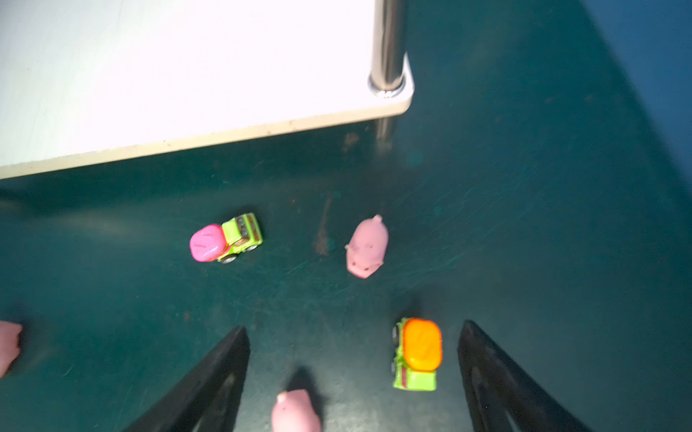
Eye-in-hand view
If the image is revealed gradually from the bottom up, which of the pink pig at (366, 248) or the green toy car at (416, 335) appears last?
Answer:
the pink pig
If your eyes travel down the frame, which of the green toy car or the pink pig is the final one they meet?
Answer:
the green toy car
